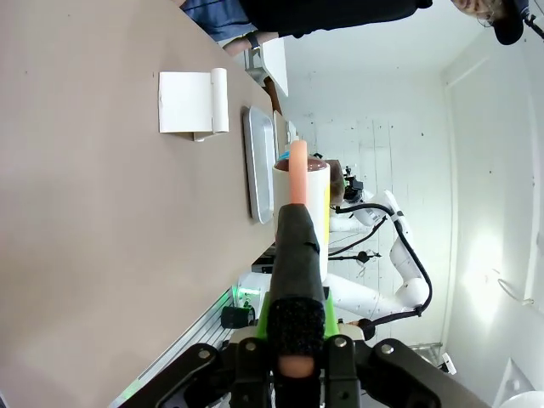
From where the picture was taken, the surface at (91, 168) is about 31 centimetres away.
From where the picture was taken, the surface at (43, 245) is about 24 centimetres away.
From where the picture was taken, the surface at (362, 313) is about 105 centimetres away.
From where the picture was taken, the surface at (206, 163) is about 62 centimetres away.
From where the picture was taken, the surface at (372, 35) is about 269 centimetres away.
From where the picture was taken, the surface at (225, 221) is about 71 centimetres away.
